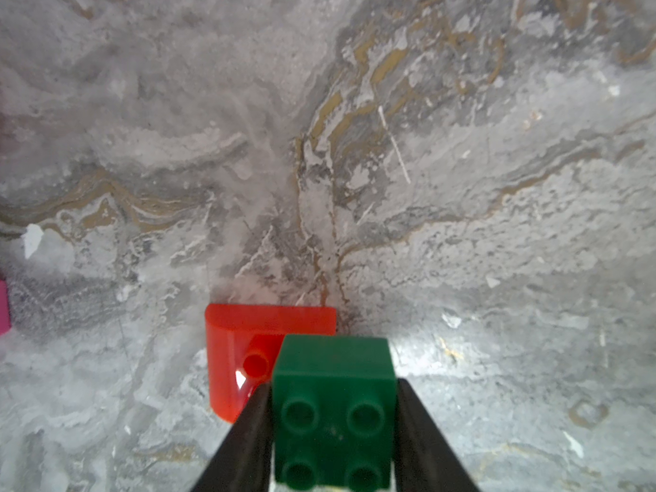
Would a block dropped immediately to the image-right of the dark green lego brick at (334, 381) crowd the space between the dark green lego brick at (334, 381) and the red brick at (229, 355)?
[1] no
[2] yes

1

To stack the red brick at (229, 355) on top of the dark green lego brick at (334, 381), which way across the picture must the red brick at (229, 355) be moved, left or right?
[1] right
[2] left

1

